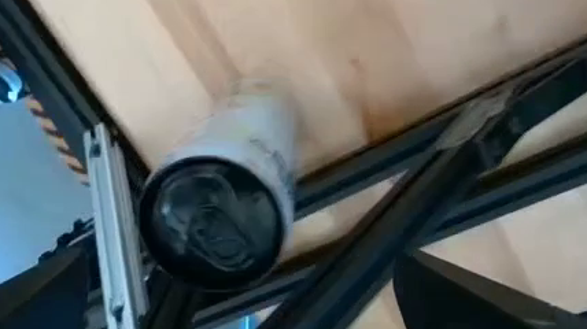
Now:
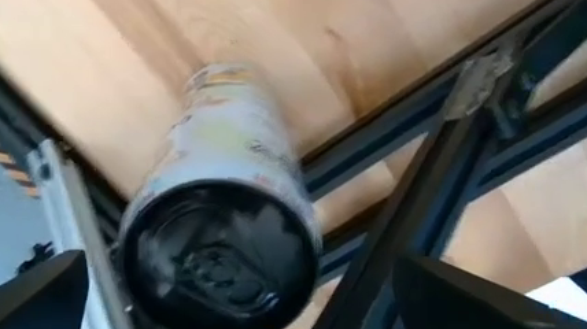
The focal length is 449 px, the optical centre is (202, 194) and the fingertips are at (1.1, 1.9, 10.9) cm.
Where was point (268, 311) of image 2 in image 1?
[244, 270]
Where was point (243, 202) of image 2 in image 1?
[235, 178]
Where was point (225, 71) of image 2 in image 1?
[255, 84]
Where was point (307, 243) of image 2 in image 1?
[279, 218]
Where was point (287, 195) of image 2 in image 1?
[267, 177]
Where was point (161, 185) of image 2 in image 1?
[176, 157]
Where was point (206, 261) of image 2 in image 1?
[202, 219]
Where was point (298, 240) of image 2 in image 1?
[274, 215]
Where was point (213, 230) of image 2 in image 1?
[210, 196]
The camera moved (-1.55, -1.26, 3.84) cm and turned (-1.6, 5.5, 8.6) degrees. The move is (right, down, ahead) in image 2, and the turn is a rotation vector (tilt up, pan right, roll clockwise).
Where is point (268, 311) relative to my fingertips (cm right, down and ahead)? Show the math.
Same point in image 1: (244, 270)
Lens distortion: small
Without the rotation = (244, 270) rotated by (1.6, -5.5, -8.6) degrees = (211, 253)
Parallax in y = 253 - 311 = -58 px
Pixels from centre = 253 - 194 = 59 px
Depth = (focal length × move down - pixels from centre × move ahead) / parallax = (449 × (-1.26) - 59 × 3.84) / (-58) = (-565.74 - 226.56) / (-58) = -792.3 / (-58) = 13.7 cm
Right of the camera = (x - centre x) × depth / focal length = (268 - 202) × 13.7 / 449 = 2.0 cm
Down from the camera = (y - centre y) × depth / focal length = (311 - 194) × 13.7 / 449 = 3.6 cm
From the fingertips = (right, down, depth) - fingertips = (2.0, 3.6, 13.7) - (1.1, 1.9, 10.9) = (0.9, 1.7, 2.8) cm
If I closed now, would that point be between the fingertips? no
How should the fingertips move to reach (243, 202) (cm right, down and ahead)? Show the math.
Same point in image 1: (235, 178)
Lens distortion: small
Without the rotation = (235, 178) rotated by (1.6, -5.5, -8.6) degrees = (188, 164)
Parallax in x = 188 - 243 = -55 px
Pixels from centre = 188 - 202 = -14 px
Depth = (focal length × move right - pixels from centre × move ahead) / parallax = (449 × (-1.55) - (-14) × 3.84) / (-55) = (-695.95 - (-53.76)) / (-55) = -642.19 / (-55) = 11.7 cm
Right of the camera = (x - centre x) × depth / focal length = (243 - 202) × 11.7 / 449 = 1.1 cm
Down from the camera = (y - centre y) × depth / focal length = (202 - 194) × 11.7 / 449 = 0.2 cm
From the fingertips = (right, down, depth) - fingertips = (1.1, 0.2, 11.7) - (1.1, 1.9, 10.9) = (0.0, -1.7, 0.8) cm
If I closed now, would that point be between the fingertips? maybe
